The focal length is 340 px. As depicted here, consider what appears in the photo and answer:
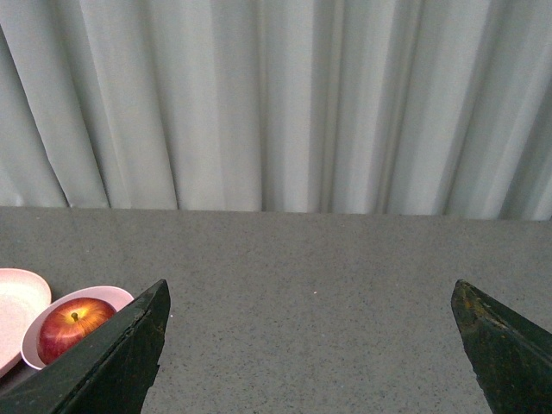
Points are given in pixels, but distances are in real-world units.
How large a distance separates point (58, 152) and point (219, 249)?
1.179 feet

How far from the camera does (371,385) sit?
380 millimetres

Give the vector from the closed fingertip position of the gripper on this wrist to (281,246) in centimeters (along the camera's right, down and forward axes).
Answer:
(0.1, 3.9, 50.4)

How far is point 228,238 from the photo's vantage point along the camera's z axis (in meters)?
0.626

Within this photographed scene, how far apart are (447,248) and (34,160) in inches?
31.18

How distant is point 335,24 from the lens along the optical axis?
555mm

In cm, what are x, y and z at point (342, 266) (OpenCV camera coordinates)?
(10.7, 8.9, 55.6)

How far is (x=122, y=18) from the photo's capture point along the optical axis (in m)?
0.521

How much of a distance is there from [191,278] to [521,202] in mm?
662

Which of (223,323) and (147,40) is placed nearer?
(223,323)

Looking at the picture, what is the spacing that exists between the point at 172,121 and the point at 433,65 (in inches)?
18.37

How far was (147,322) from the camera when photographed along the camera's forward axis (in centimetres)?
8.3

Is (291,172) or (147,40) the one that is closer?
(147,40)

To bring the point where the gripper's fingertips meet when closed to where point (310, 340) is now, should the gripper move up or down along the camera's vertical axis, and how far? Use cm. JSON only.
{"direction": "down", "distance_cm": 14.0}

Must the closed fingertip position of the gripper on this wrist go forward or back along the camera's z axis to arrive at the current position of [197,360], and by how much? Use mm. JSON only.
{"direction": "forward", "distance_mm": 308}

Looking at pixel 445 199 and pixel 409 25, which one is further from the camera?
pixel 445 199

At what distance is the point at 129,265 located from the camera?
0.563m

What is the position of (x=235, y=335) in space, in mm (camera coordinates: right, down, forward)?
(-52, 160, 438)

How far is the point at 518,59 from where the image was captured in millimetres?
562

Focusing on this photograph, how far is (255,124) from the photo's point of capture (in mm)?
629

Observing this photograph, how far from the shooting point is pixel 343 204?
72.9cm

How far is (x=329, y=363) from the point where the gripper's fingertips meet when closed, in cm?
34.6

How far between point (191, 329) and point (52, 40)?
1.660 feet

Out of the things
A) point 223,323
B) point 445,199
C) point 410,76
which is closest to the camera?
point 223,323

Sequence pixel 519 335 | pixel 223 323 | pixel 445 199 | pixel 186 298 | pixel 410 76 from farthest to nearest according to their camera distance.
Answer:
pixel 445 199, pixel 410 76, pixel 186 298, pixel 223 323, pixel 519 335

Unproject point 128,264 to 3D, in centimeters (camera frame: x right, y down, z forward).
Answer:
(-24.4, 8.8, 56.5)

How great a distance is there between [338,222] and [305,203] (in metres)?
0.078
